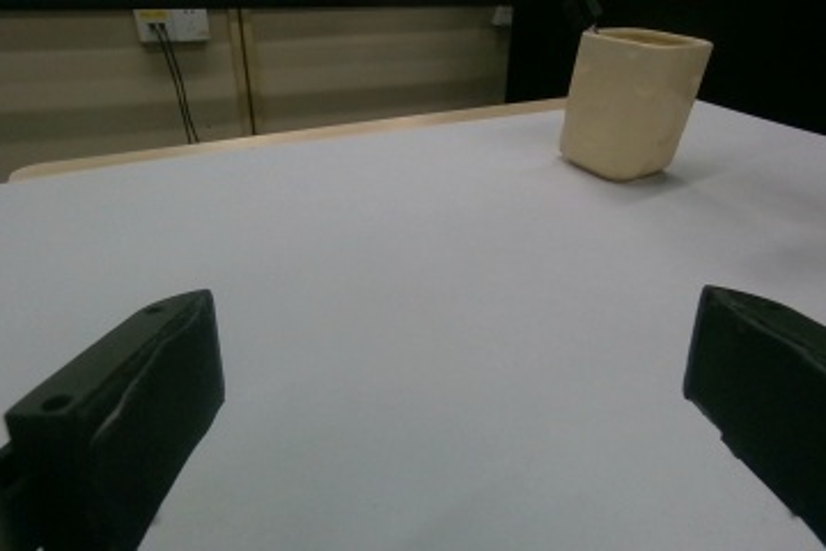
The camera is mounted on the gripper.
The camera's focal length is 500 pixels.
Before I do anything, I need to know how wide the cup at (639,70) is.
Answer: Around 9.8 cm across.
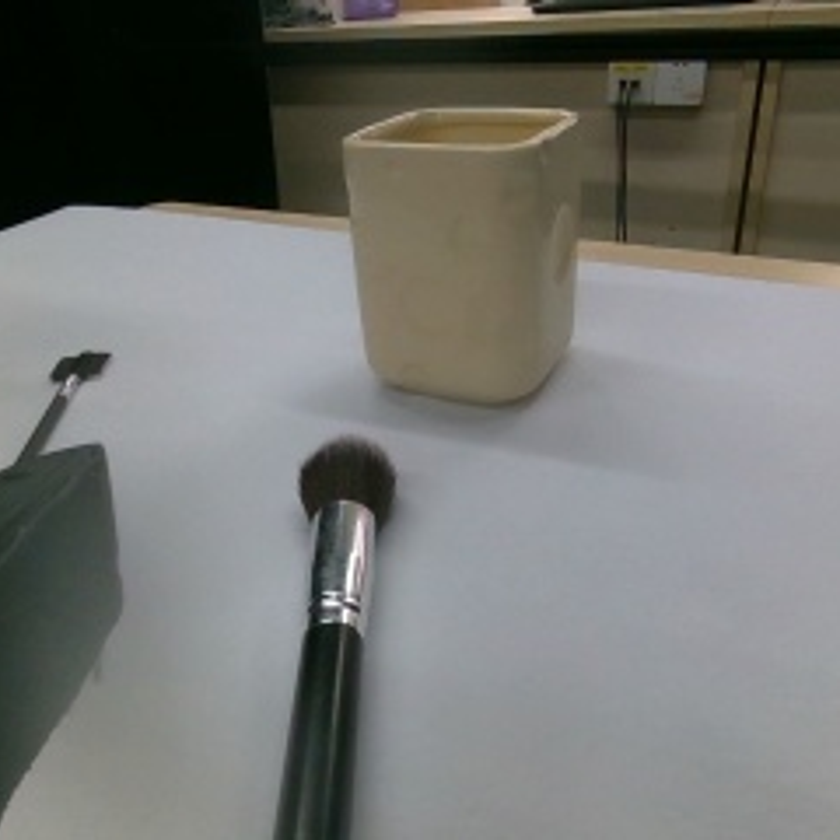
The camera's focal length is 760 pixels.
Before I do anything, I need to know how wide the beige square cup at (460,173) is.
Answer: Around 9.3 cm across.
